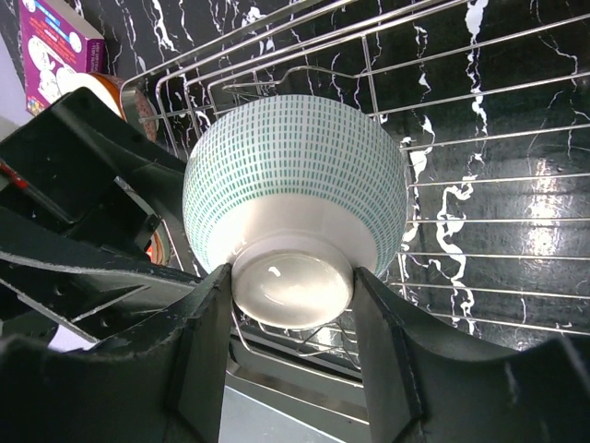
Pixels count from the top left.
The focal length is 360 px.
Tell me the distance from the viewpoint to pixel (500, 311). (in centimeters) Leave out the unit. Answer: 31.4
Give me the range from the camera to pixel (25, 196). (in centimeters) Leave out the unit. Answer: 18.5
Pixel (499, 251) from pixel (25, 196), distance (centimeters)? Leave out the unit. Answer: 32.7
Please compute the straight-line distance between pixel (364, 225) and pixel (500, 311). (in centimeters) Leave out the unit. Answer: 24.1
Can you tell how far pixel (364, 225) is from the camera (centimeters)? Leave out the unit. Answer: 14.2
